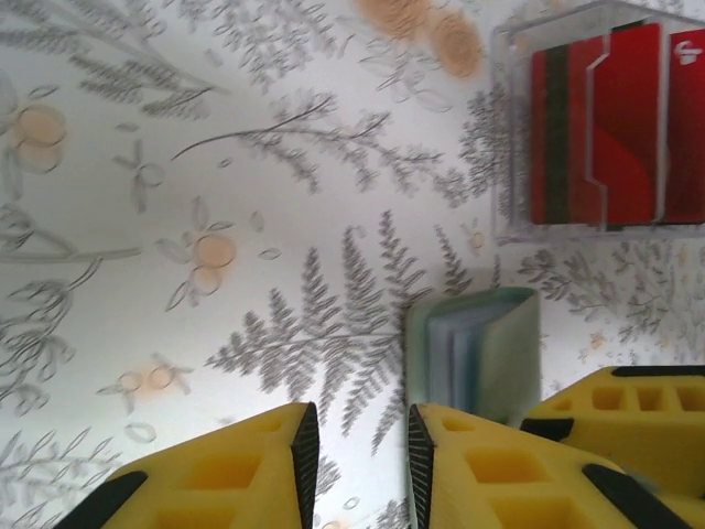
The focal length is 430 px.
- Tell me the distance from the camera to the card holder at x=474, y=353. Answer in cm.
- The card holder at x=474, y=353 sits about 16.5 cm away.
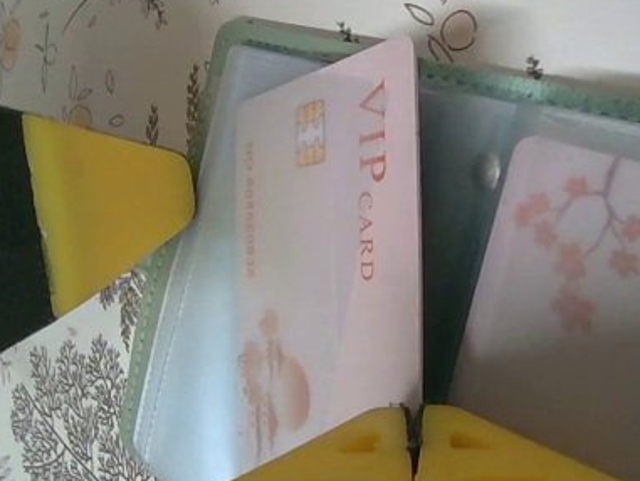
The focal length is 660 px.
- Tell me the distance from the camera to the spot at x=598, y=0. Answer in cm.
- The spot at x=598, y=0 sits about 9.5 cm away.
